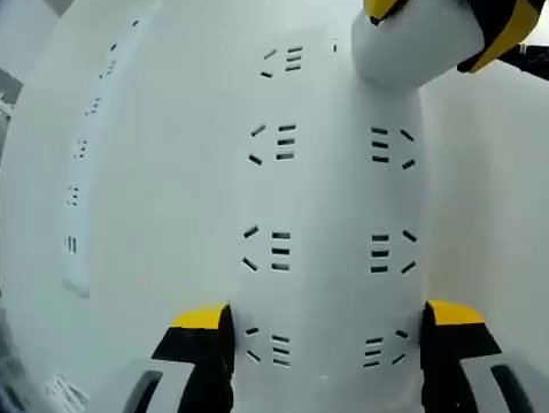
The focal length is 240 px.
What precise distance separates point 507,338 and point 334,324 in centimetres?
13.9

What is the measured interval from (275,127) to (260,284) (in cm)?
6.7

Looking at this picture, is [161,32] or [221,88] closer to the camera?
[221,88]

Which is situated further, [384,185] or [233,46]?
[233,46]

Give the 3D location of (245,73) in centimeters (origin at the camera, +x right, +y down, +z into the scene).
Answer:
(-2.2, -8.6, 14.2)

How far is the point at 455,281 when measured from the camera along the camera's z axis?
105mm

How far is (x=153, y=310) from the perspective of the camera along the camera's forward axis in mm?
141

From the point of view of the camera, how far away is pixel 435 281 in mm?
108

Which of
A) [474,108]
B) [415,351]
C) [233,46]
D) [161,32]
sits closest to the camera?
[415,351]

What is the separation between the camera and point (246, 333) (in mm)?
99

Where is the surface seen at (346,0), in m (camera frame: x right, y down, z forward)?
(0.046, -0.158, 0.131)

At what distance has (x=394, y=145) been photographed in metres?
0.091

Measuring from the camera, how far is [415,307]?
0.086m

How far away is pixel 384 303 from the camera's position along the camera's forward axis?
8.7 centimetres

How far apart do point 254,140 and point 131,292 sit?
0.137 m

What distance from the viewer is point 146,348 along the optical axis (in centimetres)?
14.1

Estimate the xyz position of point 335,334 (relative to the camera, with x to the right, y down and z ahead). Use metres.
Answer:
(0.023, 0.052, 0.087)

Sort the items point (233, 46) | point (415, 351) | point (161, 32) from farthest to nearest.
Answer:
point (161, 32) → point (233, 46) → point (415, 351)

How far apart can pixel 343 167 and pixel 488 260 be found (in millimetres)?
111

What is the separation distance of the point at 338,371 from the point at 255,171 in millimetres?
93

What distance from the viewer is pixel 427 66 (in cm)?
6.7

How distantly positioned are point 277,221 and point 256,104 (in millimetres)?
57

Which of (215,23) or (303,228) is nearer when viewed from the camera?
(303,228)
